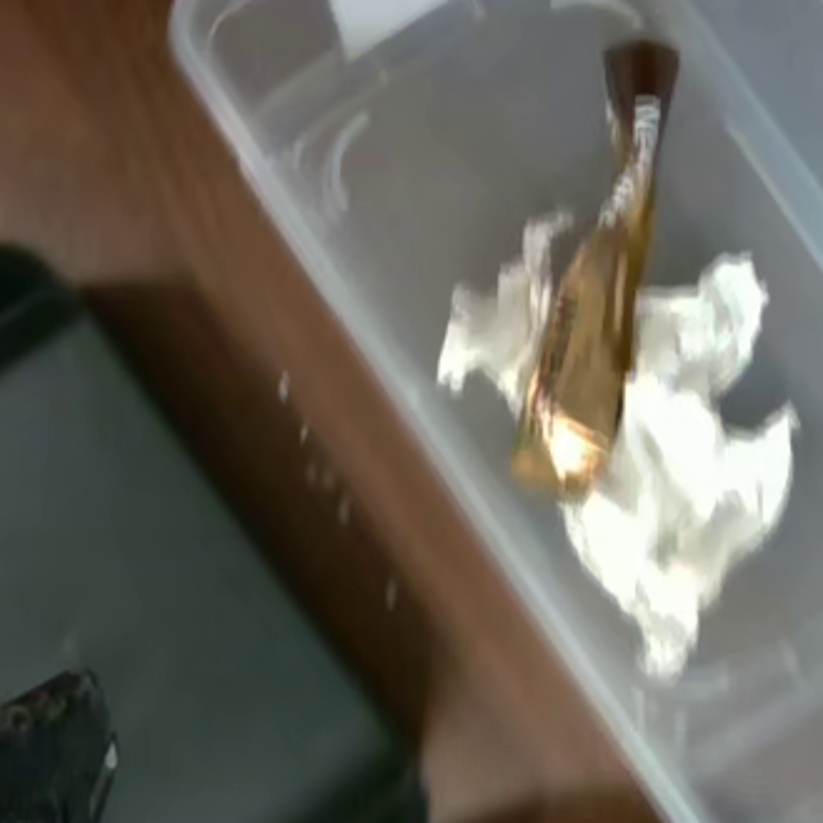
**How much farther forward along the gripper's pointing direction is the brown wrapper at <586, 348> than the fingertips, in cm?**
21.4cm.

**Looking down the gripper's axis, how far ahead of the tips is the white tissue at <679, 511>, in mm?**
195mm.

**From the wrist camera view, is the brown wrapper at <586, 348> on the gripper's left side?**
No.

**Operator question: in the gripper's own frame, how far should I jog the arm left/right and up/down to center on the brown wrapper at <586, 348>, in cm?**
2.8cm right, 3.7cm down.

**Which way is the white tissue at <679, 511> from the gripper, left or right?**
Right.

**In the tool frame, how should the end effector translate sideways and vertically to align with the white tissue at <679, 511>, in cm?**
6.4cm right, 9.6cm down.

